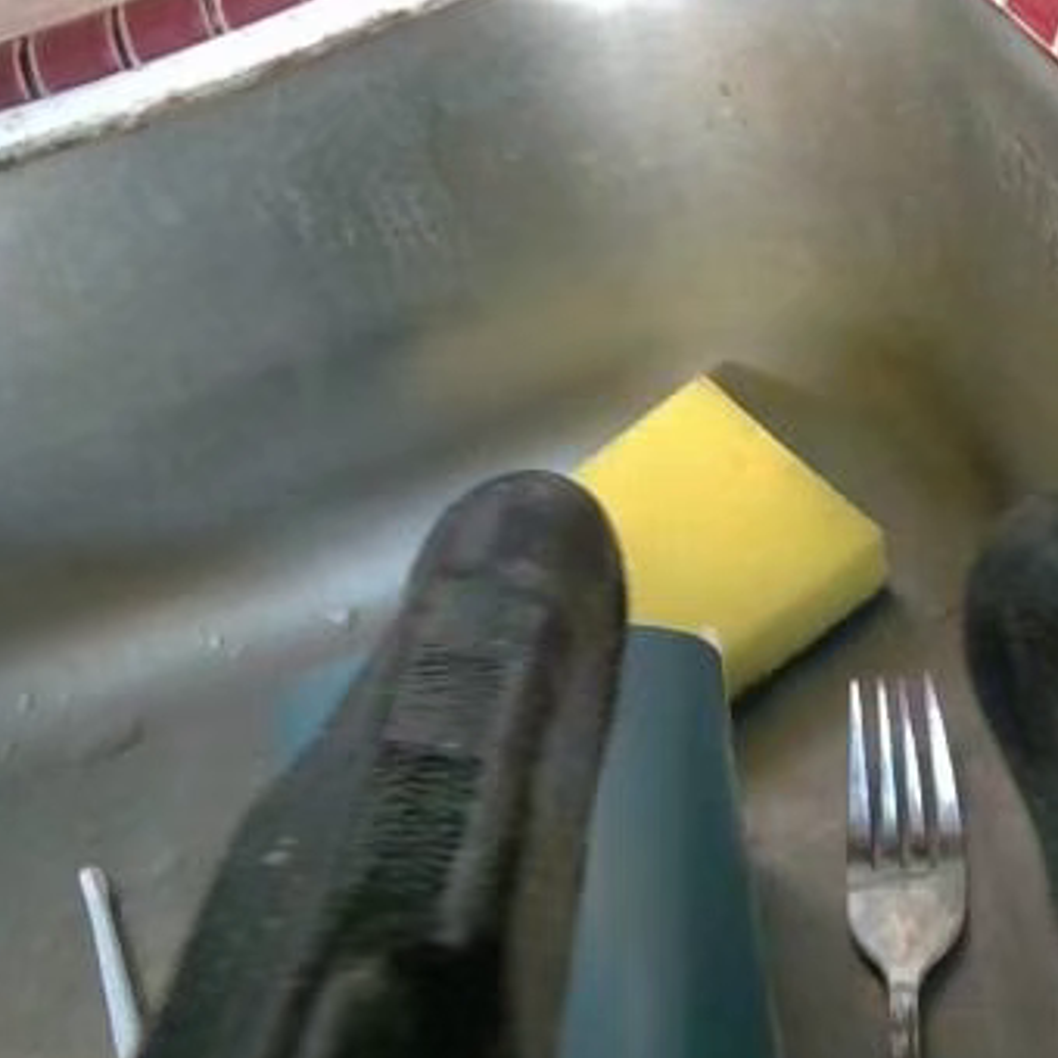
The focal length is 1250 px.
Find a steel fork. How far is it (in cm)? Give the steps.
Location: (900, 866)
Edges: (851, 931), (963, 931)
Apparent size = 963 - 851 = 112 px
True size ~ 2.1 cm
Depth = focal length * true size / apparent size = 1250 * 2.1 / 112 = 23.4 cm
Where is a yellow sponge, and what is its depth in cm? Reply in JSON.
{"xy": [729, 524], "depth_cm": 27.9}
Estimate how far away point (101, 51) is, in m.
0.245
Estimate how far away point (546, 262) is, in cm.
28.0
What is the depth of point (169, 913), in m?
0.289
